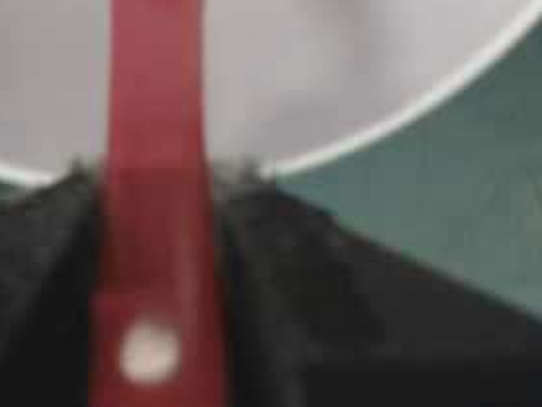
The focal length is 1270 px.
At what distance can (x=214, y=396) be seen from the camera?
0.469 feet

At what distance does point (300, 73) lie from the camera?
21.7cm

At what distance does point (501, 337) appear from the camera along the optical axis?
0.304 feet

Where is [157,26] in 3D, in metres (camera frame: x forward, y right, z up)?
(0.160, -0.014, 0.022)

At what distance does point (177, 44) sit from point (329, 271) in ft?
0.197

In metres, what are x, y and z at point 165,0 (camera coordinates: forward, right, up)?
(0.161, -0.013, 0.026)

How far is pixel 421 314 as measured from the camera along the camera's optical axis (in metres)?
0.097

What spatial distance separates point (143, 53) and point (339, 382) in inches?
3.26

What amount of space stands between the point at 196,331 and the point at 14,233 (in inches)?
1.25

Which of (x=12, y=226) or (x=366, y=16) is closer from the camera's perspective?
(x=12, y=226)

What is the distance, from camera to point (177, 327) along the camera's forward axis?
5.71 inches

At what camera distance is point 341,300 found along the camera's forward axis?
0.100 metres

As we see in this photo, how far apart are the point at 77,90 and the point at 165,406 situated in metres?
0.087

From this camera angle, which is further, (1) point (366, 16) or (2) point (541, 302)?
(2) point (541, 302)

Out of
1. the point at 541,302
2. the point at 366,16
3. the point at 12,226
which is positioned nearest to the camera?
the point at 12,226

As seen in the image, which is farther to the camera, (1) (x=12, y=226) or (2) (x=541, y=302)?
(2) (x=541, y=302)

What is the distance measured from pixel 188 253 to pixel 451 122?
0.456ft

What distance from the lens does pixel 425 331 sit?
93mm

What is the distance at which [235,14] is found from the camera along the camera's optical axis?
0.744 feet

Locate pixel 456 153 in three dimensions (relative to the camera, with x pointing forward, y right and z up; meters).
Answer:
(0.280, 0.040, 0.011)

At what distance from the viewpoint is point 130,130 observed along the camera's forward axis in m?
0.155

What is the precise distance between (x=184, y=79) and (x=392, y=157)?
0.128 metres

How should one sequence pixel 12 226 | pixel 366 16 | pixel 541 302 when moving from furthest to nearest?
pixel 541 302 > pixel 366 16 > pixel 12 226
